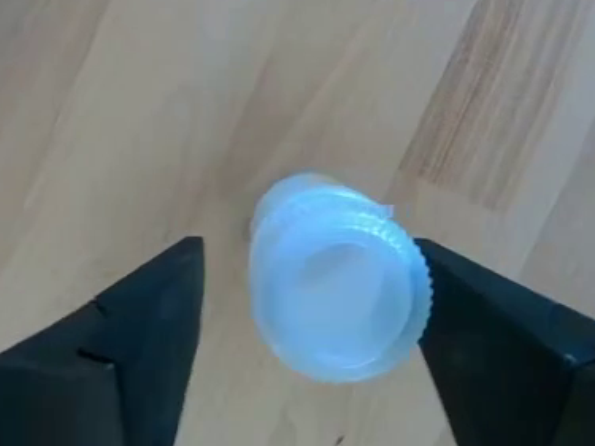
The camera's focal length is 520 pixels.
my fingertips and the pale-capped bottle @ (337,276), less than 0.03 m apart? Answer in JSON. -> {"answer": true}
